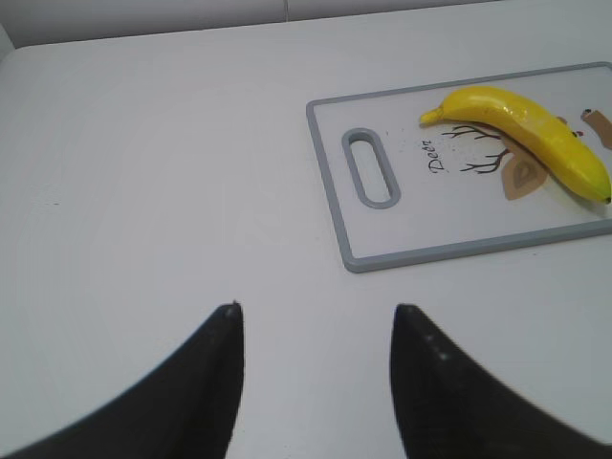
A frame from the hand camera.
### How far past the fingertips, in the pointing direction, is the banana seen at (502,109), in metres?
0.375 metres.

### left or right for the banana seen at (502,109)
Right.

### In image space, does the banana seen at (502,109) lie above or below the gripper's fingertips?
Above.

